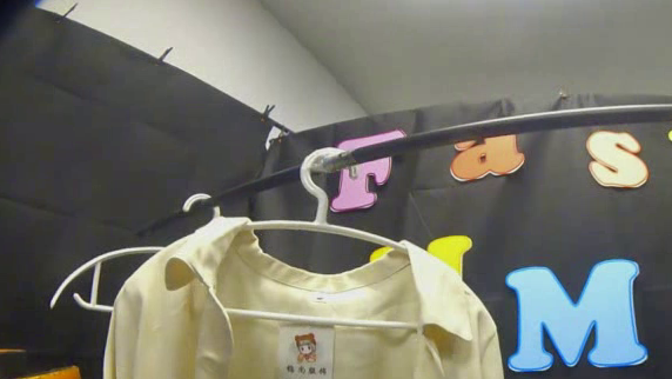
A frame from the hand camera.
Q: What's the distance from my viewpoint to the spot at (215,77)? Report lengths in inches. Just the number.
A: 90.2
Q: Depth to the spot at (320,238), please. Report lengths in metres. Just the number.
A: 1.215
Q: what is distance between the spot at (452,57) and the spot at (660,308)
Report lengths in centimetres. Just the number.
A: 243.7
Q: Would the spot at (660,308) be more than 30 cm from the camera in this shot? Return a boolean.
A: true
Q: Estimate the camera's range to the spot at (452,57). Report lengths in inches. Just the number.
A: 101.0
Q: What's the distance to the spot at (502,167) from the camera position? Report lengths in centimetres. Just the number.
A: 105.7
